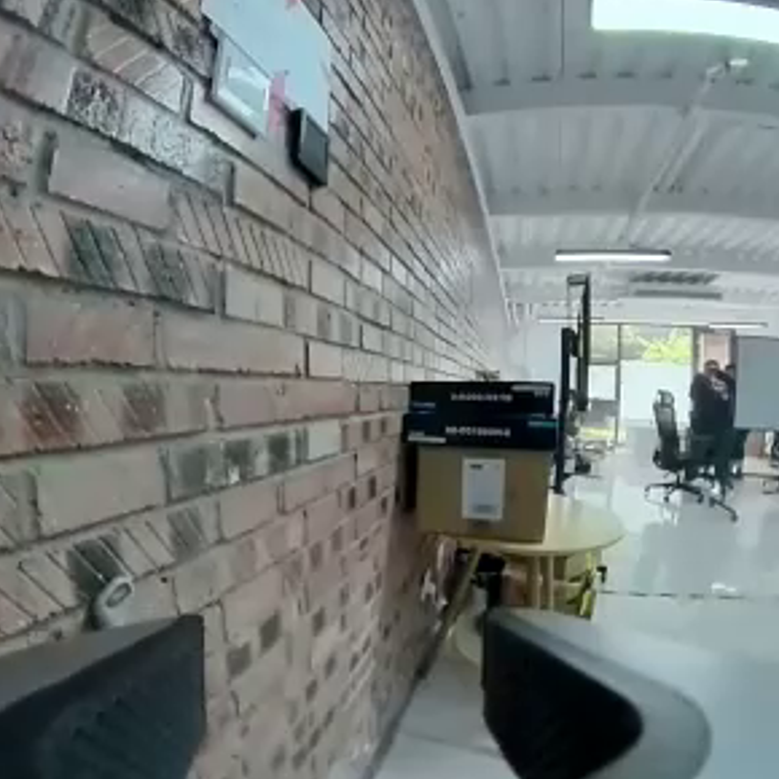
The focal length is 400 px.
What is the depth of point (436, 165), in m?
1.28
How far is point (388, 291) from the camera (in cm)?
84.8
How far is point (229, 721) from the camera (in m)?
0.41
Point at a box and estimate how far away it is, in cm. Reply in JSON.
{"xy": [492, 492], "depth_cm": 91.8}
